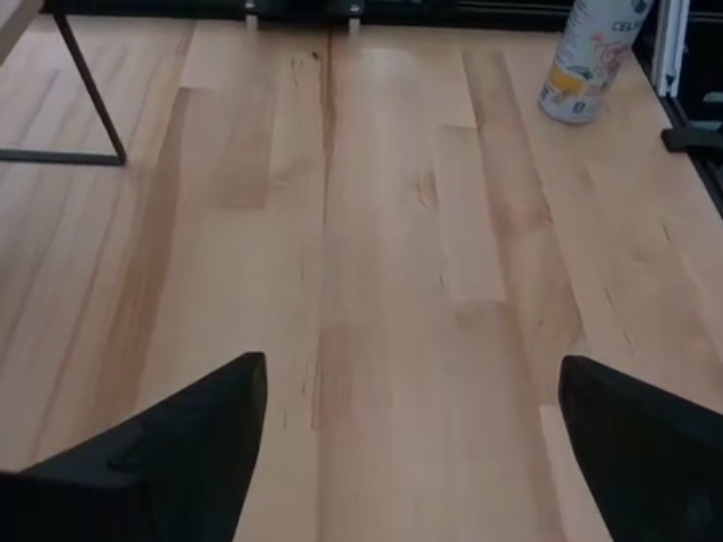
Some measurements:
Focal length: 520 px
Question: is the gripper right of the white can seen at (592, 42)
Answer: No.

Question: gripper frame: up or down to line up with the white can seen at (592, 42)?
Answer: You'd move up.

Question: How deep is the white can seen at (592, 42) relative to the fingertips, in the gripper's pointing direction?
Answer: It's 14.6 inches.

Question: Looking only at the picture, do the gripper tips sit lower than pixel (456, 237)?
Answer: Yes.

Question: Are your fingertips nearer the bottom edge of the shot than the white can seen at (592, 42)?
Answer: Yes.

